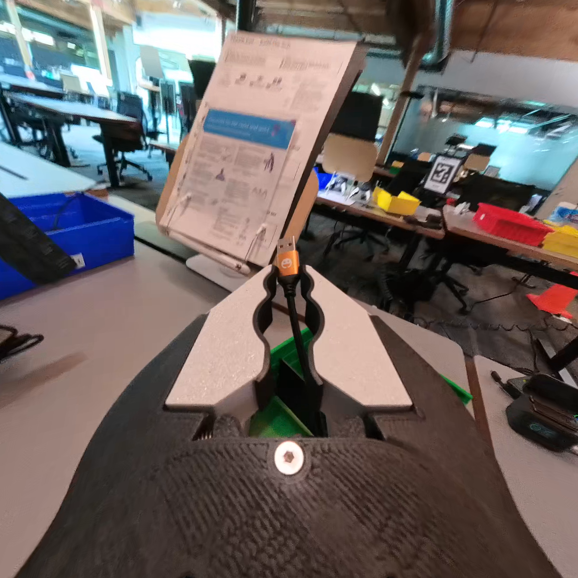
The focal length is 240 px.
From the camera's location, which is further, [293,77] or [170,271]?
[170,271]

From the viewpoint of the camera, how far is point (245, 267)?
46.0 cm

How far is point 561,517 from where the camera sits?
12.26 inches

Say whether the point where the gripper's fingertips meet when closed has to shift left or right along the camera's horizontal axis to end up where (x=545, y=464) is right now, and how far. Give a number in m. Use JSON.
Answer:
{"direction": "right", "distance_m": 0.389}

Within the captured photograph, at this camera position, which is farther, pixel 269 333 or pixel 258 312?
pixel 269 333

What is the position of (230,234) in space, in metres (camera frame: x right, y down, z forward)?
(-0.117, -0.108, 0.481)

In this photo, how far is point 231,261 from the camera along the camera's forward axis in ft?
1.517

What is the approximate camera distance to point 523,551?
0.136 ft

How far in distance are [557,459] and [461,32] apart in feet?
23.590

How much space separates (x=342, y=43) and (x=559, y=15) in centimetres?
660.4

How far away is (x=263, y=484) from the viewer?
0.046m

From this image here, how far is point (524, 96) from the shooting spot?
4811mm

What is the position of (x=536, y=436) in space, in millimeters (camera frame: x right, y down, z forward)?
(398, 237, 390)

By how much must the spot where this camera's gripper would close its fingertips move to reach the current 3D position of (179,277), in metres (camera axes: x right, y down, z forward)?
(-0.258, -0.014, 0.419)

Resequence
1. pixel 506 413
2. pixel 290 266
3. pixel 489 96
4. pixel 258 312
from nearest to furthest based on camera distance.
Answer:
pixel 258 312 → pixel 290 266 → pixel 506 413 → pixel 489 96

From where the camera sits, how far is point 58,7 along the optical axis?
4.399 metres

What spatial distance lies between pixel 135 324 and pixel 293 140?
17.25 inches

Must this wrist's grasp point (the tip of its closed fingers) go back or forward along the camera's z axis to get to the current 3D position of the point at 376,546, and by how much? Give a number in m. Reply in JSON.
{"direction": "back", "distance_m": 0.114}

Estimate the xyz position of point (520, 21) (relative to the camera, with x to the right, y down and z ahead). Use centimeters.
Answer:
(391.7, -452.3, 410.5)

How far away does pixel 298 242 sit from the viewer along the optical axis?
8.987 ft

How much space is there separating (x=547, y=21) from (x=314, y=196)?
6899mm

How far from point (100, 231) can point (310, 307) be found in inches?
23.13

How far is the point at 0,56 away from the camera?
13.315 ft

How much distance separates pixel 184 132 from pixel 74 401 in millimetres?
4449

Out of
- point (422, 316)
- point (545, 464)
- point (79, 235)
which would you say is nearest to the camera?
point (545, 464)

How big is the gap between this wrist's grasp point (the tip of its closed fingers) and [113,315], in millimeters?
431

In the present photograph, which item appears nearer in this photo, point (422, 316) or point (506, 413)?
point (506, 413)
